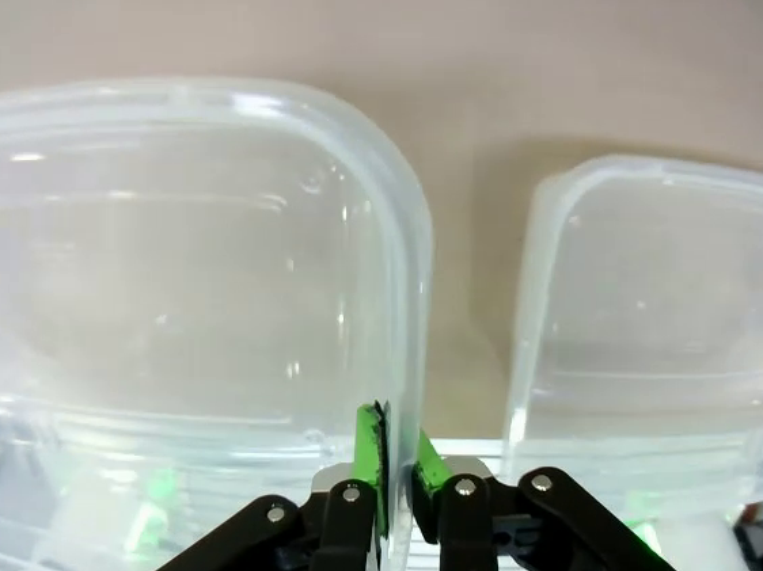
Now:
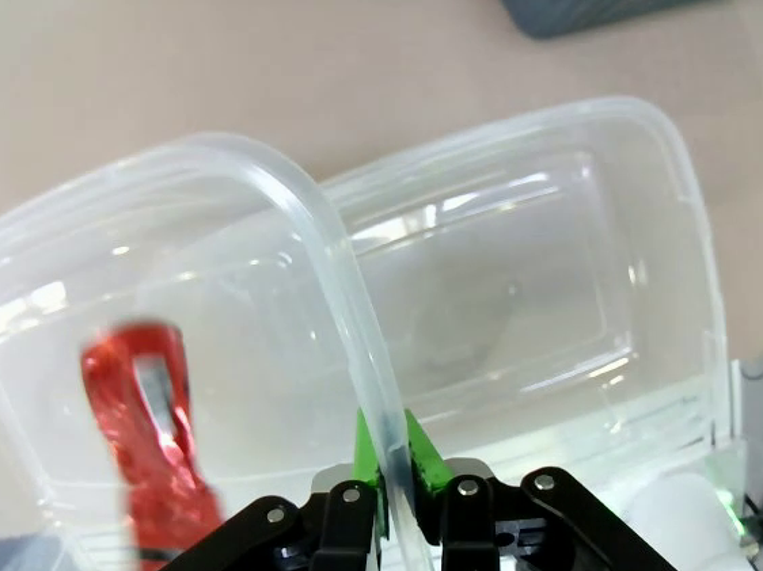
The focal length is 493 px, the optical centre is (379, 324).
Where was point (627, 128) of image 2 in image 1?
out of view
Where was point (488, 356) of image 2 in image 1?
[707, 359]
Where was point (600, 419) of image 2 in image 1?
[738, 438]
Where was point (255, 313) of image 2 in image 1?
[548, 236]
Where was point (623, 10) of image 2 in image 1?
out of view
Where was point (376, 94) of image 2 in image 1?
[741, 91]
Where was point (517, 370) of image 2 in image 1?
[717, 379]
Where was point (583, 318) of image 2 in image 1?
out of view
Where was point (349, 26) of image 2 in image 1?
[742, 17]
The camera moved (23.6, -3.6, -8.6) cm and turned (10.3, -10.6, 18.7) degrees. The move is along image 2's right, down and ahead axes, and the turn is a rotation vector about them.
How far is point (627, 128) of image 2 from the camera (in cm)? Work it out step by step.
In image 1: out of view, so can't triangulate
Depth ≈ 30.3 cm
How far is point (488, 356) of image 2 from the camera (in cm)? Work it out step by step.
In image 1: (707, 359)
Lens distortion: too large to triangulate
Depth ≈ 35.8 cm
